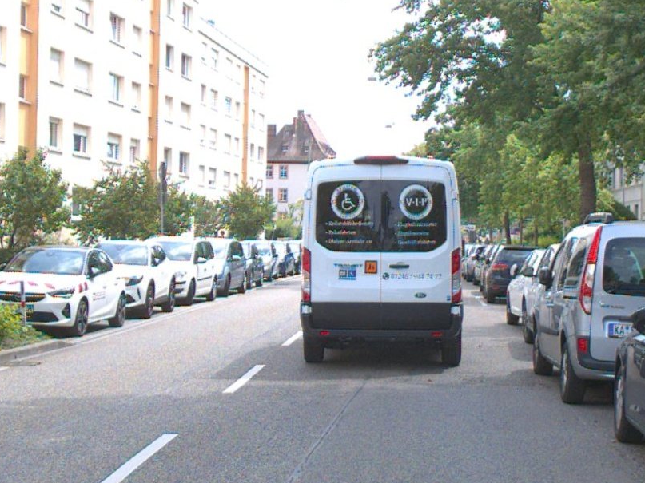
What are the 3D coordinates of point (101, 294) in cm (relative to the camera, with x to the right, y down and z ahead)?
(-388, 89, 2273)

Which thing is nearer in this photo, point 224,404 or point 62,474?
point 62,474

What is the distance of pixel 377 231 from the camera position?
1502 cm

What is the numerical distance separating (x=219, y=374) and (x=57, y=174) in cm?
3444

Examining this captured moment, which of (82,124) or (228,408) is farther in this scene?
(82,124)

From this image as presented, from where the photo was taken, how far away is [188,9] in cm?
7730

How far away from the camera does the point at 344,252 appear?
15026 mm

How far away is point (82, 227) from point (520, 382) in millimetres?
41511

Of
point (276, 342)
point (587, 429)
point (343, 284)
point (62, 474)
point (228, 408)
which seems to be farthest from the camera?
point (276, 342)

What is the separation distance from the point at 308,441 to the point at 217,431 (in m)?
0.95

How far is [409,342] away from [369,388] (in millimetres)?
2702

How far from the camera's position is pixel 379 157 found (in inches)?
591

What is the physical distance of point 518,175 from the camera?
245ft

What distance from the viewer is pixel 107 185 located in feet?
181

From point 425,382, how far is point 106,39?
49.8 m

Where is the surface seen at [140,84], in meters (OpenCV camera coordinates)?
(-9.42, -7.76, 66.93)

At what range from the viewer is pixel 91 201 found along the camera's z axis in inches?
2146

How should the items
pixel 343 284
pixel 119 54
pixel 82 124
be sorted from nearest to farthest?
pixel 343 284 < pixel 82 124 < pixel 119 54

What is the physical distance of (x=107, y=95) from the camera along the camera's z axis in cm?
6152

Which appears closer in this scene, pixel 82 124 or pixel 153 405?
pixel 153 405

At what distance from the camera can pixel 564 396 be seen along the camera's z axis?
13.2 meters

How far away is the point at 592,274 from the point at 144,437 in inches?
194

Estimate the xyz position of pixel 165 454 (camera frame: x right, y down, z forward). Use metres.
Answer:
(-1.09, 1.42, 9.02)
